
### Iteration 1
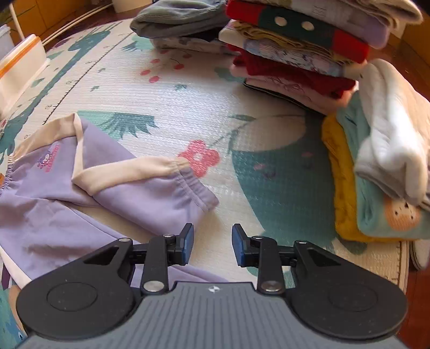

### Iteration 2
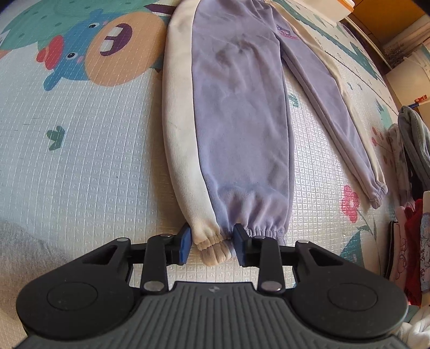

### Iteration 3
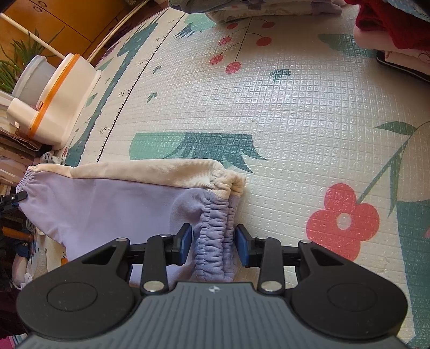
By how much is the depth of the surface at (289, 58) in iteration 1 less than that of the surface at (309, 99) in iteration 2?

2.5 inches

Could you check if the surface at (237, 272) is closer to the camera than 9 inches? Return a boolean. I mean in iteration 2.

true

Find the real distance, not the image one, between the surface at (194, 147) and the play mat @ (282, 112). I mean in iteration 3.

4.0 inches

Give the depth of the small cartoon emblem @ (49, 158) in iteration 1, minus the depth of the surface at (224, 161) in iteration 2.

3.3 inches

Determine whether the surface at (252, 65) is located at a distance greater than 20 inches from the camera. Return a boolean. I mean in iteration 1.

false

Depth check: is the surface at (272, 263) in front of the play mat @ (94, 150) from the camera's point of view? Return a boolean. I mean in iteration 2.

true

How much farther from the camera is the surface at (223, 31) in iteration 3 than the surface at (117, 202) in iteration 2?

5.1 inches

